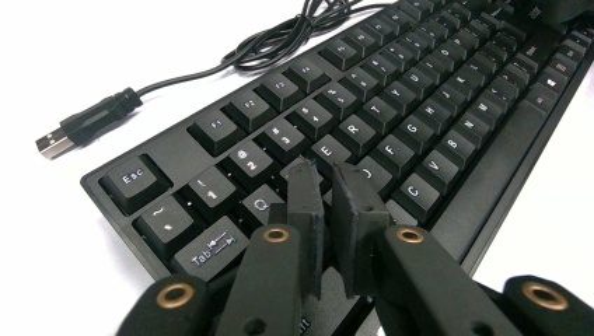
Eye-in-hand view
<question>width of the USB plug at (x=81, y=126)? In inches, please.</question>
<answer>About 0.5 inches across.</answer>
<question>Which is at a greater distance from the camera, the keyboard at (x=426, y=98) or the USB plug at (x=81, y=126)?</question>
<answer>The keyboard is further.</answer>
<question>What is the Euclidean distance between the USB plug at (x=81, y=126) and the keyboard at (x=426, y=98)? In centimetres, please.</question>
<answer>Just about 17.1 centimetres.</answer>
